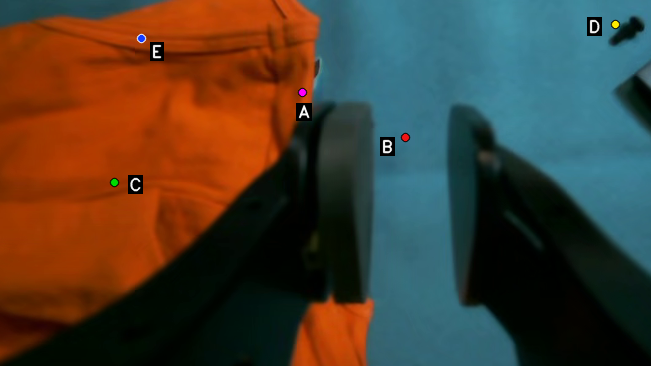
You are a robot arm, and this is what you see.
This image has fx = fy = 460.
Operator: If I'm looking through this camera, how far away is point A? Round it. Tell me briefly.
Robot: Depth: 8 inches.
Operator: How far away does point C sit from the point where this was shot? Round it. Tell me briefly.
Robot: Point C sits about 8 inches away.
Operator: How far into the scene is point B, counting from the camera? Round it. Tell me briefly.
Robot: That's 9 inches.
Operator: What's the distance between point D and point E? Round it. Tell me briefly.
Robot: Best guess: 9 inches.
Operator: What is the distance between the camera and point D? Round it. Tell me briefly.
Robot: Around 8 inches.
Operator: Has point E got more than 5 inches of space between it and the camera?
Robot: yes
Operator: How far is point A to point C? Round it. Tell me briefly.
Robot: roughly 3 inches
